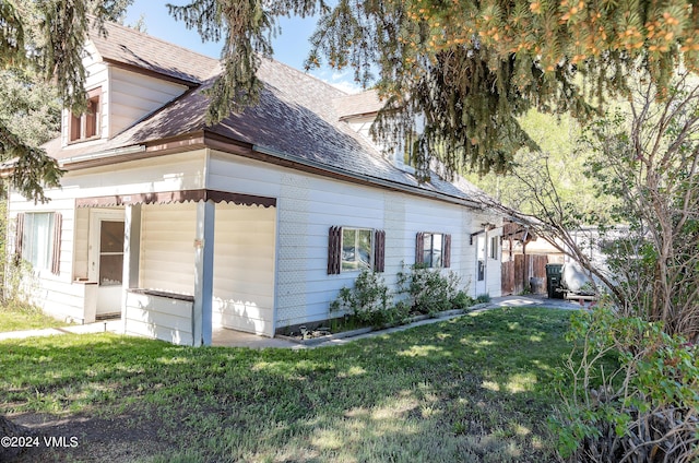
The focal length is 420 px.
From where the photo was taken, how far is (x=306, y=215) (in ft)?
25.9

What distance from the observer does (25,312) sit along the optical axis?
9094 millimetres

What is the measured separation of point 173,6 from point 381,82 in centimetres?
290

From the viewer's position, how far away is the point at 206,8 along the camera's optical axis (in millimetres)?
5070

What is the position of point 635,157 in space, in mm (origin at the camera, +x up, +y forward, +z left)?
(573, 3258, -2220)

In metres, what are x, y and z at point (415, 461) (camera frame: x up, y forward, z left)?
(-1.68, 3.06, -0.48)

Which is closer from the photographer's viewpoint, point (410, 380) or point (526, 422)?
point (526, 422)

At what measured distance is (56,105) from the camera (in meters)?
15.1

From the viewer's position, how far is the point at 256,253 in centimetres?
765

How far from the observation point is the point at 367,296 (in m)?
8.84

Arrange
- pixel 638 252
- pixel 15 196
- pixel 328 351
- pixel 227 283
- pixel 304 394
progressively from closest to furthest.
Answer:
pixel 638 252
pixel 304 394
pixel 328 351
pixel 227 283
pixel 15 196

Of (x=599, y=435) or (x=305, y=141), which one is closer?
(x=599, y=435)

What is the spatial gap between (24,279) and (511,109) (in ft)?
35.7

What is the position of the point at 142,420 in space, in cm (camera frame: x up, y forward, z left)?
(-165, 365, 180)

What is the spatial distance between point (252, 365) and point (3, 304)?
7.68m

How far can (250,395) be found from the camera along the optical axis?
14.4 feet

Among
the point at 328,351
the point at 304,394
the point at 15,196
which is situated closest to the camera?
the point at 304,394

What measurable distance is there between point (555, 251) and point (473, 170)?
2161 cm

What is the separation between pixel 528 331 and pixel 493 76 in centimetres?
573

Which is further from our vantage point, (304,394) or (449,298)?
(449,298)

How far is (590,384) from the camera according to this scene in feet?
16.4

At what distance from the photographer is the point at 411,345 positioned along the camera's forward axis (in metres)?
7.09

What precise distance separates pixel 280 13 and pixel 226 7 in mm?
999
